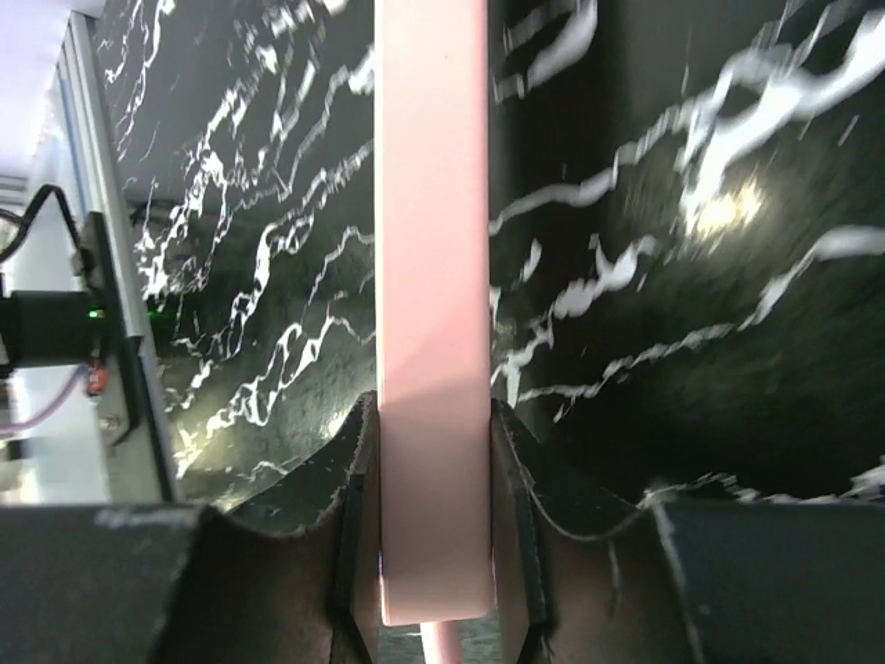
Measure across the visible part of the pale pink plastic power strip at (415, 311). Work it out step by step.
True size ~ 2.6 cm
Opposite edges: (376, 312), (486, 311)
Apparent size = sqrt((486 - 376)**2 + (312 - 311)**2) = 110 px
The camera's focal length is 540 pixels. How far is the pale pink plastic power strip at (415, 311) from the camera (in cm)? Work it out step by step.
Distance from the camera = focal length * true size / apparent size = 540 * 2.6 / 110 = 12.8 cm
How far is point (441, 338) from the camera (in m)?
0.126
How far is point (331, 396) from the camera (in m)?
0.249
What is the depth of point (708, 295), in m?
0.135
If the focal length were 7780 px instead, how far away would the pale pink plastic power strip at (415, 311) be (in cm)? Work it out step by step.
Distance from the camera = focal length * true size / apparent size = 7780 * 2.6 / 110 = 183.9 cm
